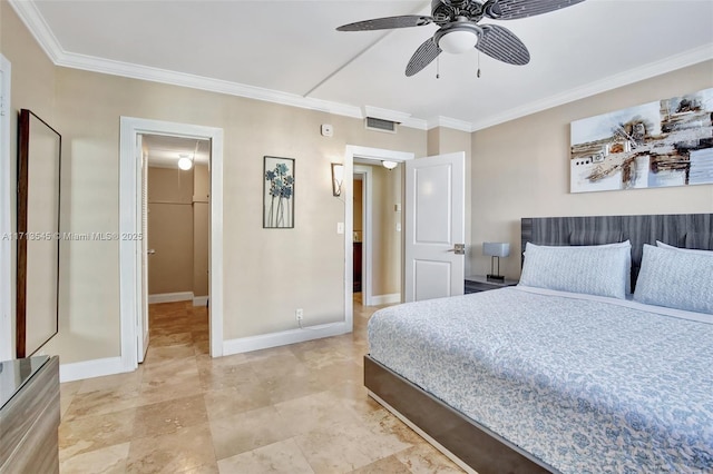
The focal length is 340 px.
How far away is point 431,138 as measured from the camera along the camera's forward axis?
14.1ft

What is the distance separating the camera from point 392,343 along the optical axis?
6.98ft

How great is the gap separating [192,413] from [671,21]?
4010 millimetres

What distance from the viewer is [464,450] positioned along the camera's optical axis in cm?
162

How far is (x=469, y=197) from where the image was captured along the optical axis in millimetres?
4406

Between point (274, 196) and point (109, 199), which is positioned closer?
point (109, 199)

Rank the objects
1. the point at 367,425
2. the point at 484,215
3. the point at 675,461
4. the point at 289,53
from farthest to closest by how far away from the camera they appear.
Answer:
the point at 484,215 → the point at 289,53 → the point at 367,425 → the point at 675,461

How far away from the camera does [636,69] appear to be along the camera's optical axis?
9.27ft

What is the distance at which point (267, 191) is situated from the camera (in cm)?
336

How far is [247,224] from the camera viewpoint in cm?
328

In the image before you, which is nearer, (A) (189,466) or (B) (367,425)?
(A) (189,466)

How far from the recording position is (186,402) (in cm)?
233

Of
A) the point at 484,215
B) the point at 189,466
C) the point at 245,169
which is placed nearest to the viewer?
the point at 189,466

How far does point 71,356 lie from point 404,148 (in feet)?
12.5

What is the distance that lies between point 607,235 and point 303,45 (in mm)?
3009

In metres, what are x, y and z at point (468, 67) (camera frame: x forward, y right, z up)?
(2.79, 0.92, 1.40)

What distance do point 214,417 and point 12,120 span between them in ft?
6.98

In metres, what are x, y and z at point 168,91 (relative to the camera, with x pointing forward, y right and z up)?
(2.95, -1.63, 1.26)

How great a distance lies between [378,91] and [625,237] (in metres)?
2.56

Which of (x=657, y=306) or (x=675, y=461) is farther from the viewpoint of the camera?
(x=657, y=306)

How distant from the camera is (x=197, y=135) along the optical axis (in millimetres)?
3053

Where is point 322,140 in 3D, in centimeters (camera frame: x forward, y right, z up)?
(365, -37, 104)

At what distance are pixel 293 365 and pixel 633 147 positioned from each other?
11.4ft
